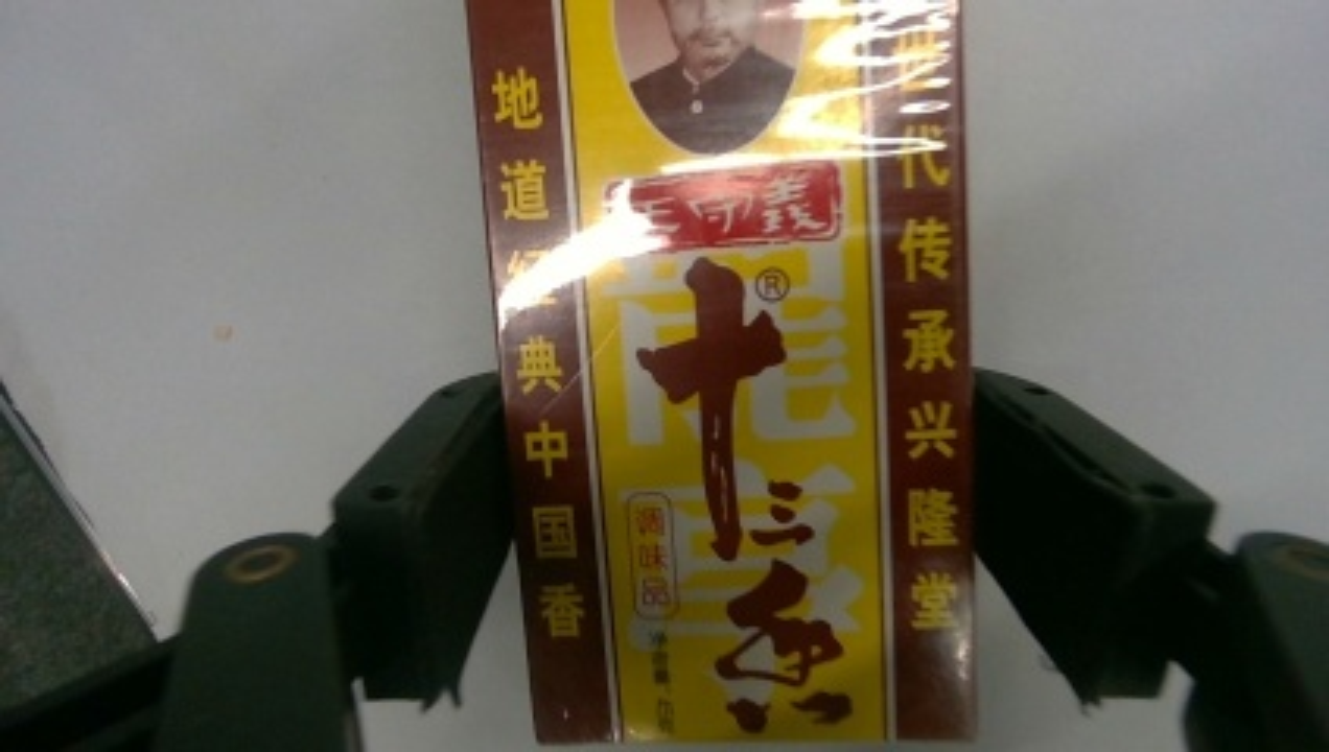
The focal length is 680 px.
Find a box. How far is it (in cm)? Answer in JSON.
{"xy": [722, 148], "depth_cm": 7.1}
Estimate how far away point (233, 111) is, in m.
0.110
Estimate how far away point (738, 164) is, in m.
0.071
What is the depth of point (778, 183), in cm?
7.1
